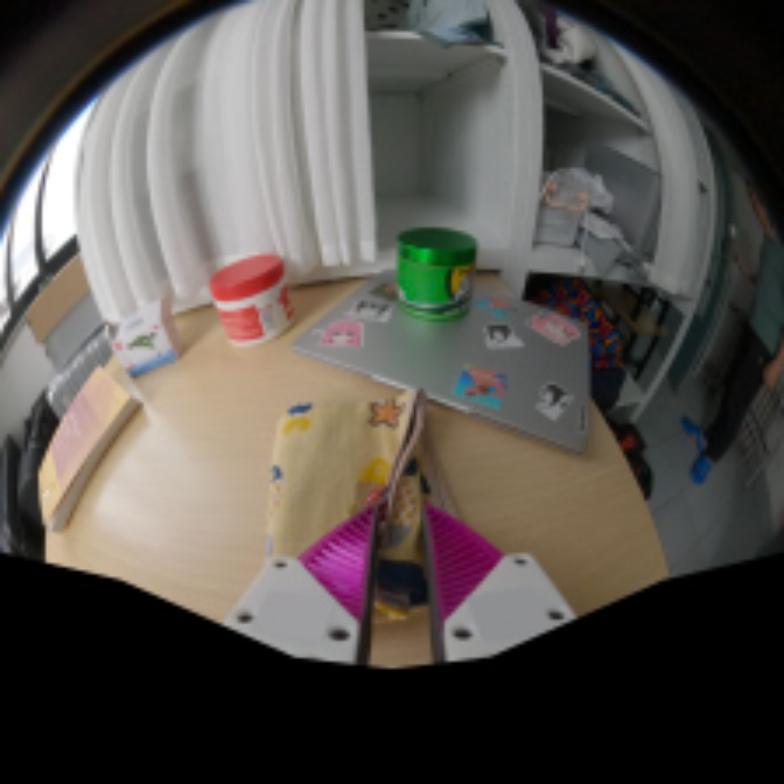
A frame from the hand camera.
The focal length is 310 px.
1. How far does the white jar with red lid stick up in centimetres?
about 8.8 centimeters
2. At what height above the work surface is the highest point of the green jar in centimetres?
about 10.2 centimeters
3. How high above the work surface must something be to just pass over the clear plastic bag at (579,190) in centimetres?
about 21.7 centimeters
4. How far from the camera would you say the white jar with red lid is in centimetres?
about 30.4 centimeters
